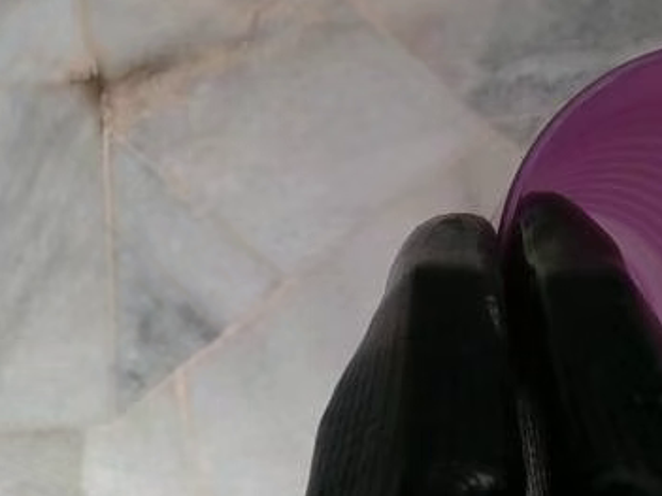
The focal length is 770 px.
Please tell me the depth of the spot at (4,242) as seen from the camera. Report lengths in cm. 77 cm
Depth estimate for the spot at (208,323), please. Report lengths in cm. 73 cm
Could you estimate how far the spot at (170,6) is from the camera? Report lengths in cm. 76 cm
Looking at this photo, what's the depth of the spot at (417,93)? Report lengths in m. 0.71 m
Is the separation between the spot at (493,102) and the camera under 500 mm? No
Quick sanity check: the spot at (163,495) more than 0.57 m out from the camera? Yes
